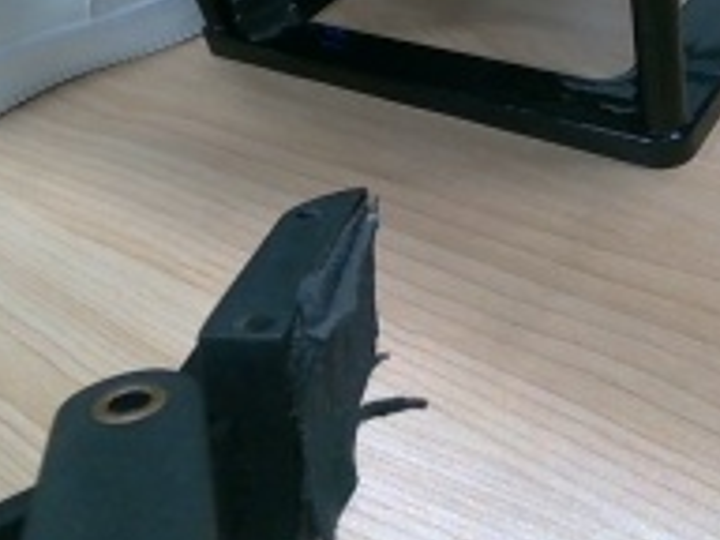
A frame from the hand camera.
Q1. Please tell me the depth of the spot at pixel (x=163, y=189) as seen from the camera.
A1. 0.365 m

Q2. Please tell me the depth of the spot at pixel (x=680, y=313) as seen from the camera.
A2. 0.240 m

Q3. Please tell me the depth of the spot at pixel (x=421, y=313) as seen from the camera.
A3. 0.273 m

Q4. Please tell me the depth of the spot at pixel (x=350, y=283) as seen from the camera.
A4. 0.091 m

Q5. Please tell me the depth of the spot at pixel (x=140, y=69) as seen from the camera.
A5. 0.449 m

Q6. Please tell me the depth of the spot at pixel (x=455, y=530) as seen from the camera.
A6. 0.219 m

